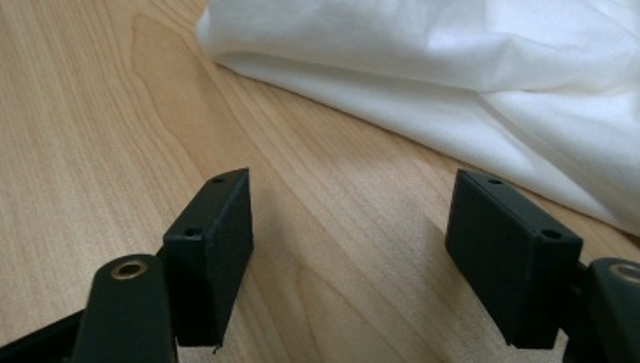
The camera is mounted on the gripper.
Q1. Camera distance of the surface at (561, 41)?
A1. 5.2 inches

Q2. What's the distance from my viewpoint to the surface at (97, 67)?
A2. 5.6 inches

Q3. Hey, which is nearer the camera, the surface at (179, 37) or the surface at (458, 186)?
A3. the surface at (458, 186)

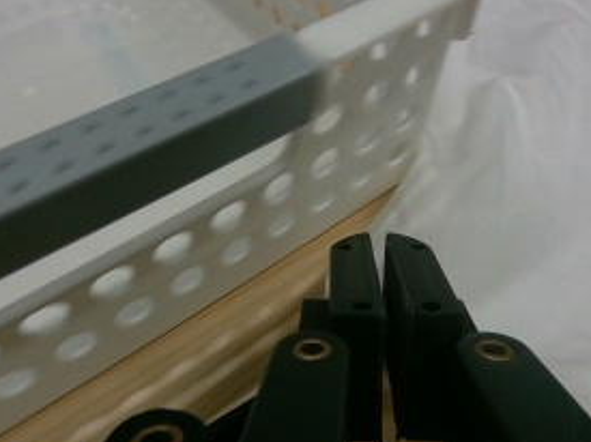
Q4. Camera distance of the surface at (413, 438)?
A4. 3.0 inches

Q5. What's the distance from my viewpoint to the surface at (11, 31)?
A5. 10.0 inches

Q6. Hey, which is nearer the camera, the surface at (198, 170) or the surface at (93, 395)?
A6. the surface at (198, 170)

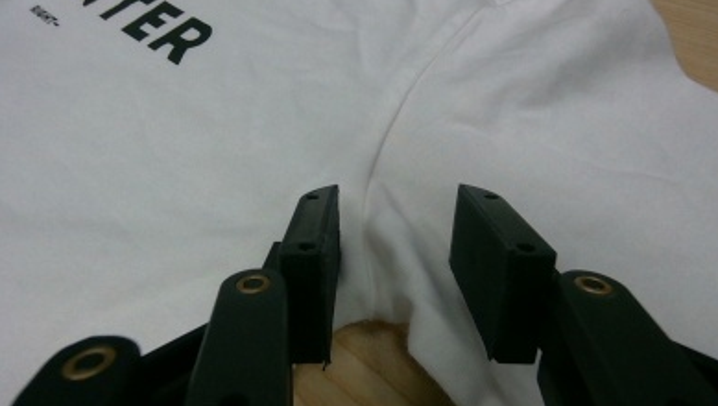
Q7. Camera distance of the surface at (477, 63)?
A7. 5.9 inches

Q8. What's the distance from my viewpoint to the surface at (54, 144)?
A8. 5.5 inches

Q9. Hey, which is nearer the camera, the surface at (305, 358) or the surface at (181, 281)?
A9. the surface at (305, 358)

